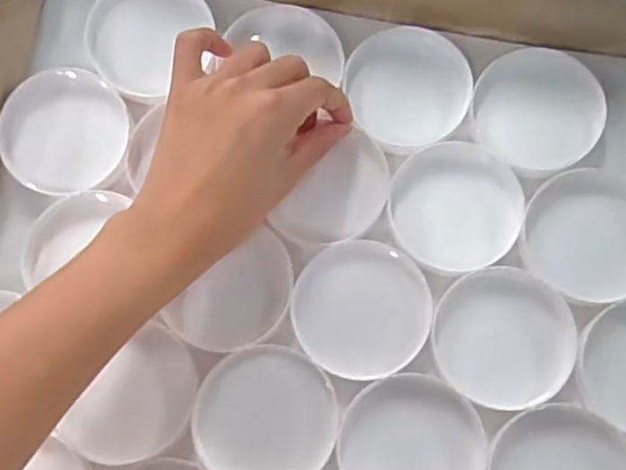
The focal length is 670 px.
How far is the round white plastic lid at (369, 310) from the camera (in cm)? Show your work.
Opposite edges: (289, 312), (433, 312)
Actual span ≈ 8.0 cm
Apparent span = 433 − 289 = 144 px
Depth = focal length × actual span ÷ apparent span = 670 × 8.0 ÷ 144 = 37.2 cm
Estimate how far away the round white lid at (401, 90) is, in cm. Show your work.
Opposite edges: (343, 90), (472, 90)
Actual span ≈ 7.8 cm
Apparent span = 472 − 343 = 129 px
Depth = focal length × actual span ÷ apparent span = 670 × 7.8 ÷ 129 = 40.5 cm
